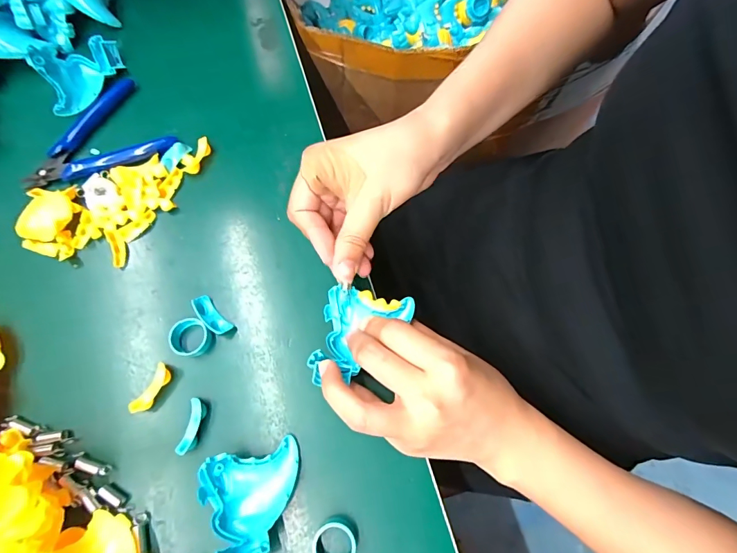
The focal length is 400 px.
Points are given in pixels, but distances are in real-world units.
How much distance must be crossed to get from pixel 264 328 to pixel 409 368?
0.379 ft

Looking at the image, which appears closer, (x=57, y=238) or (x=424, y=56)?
(x=57, y=238)

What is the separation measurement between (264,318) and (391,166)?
139 mm

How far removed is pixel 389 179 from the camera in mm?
249

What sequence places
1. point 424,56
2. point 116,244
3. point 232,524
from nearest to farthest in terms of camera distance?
point 232,524 → point 116,244 → point 424,56

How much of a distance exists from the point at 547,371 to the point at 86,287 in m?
0.36

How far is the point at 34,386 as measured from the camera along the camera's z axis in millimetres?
278

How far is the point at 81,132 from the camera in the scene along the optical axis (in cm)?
32.6

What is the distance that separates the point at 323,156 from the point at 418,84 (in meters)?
0.25

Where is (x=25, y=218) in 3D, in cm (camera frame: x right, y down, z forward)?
(-26.2, -4.4, 30.3)

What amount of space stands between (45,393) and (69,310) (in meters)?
0.06

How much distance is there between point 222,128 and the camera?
335mm

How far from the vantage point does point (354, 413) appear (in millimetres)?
212

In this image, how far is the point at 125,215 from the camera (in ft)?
1.00

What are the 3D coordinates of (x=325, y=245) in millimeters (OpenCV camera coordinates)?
(-28, -20, 257)

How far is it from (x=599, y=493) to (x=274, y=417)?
0.702 feet

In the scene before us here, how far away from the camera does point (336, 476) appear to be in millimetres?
254

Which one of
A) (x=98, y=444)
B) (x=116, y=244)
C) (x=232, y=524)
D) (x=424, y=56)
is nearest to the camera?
(x=232, y=524)

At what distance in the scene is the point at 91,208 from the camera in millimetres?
306

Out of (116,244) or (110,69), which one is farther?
(110,69)

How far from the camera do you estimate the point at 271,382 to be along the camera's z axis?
0.27 metres

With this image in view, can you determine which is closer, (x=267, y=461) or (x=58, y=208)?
(x=267, y=461)

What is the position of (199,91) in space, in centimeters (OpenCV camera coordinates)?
(-14.9, -16.4, 35.2)
